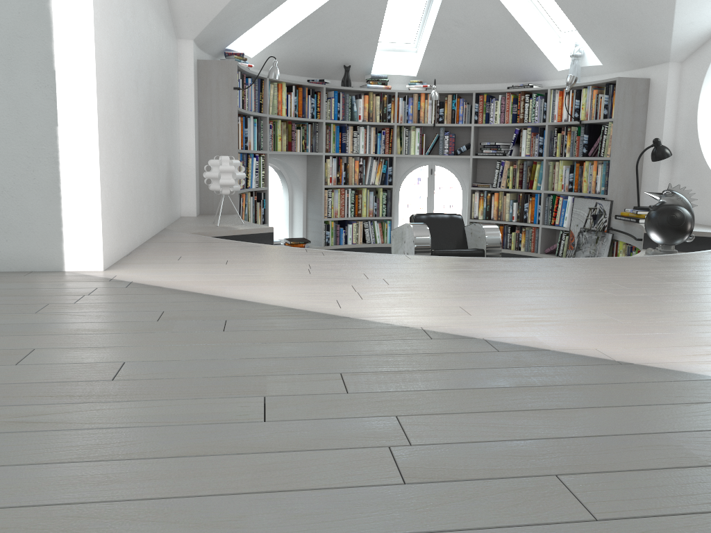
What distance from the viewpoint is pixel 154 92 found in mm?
4036

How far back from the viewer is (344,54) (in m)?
7.13

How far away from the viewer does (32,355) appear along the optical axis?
158 centimetres

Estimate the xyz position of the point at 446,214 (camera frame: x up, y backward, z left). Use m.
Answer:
(0.32, -5.96, -0.88)

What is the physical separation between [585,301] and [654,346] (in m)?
0.57

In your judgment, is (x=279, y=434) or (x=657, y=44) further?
(x=657, y=44)

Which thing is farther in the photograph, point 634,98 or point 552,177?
point 552,177

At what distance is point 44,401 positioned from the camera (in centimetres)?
129

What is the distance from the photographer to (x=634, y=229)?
5578 mm

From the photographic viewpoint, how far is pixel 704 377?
4.97 feet

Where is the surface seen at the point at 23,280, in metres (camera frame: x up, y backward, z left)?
(-0.13, -2.52, 1.36)

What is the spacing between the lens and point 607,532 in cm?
87

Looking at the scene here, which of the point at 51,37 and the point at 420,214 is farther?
the point at 420,214

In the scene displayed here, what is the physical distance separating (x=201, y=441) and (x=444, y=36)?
6.63 metres

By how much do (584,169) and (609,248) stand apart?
3.37 feet

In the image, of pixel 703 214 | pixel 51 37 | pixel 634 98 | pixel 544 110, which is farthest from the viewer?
pixel 544 110

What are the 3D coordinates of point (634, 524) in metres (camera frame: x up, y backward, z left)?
(-0.40, -0.89, -0.40)

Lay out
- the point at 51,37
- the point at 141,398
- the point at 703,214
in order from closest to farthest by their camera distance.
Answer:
1. the point at 141,398
2. the point at 51,37
3. the point at 703,214

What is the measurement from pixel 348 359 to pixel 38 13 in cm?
206

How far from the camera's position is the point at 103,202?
108 inches

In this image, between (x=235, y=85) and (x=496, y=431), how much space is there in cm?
484

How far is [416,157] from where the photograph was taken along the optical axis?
7916 millimetres

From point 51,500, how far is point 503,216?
22.6 ft
